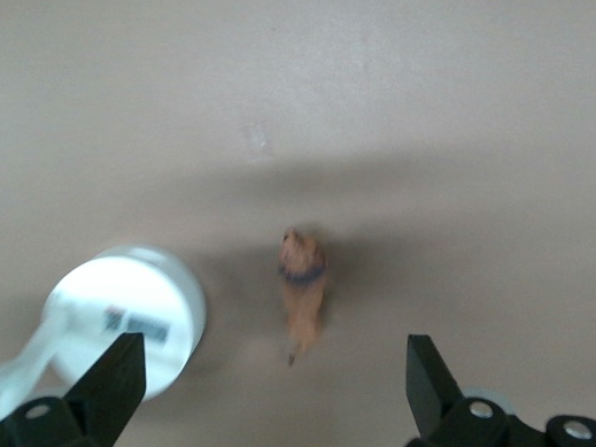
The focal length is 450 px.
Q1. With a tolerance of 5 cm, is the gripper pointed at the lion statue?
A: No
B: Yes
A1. B: Yes

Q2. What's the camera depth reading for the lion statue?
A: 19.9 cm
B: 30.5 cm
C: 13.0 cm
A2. B: 30.5 cm

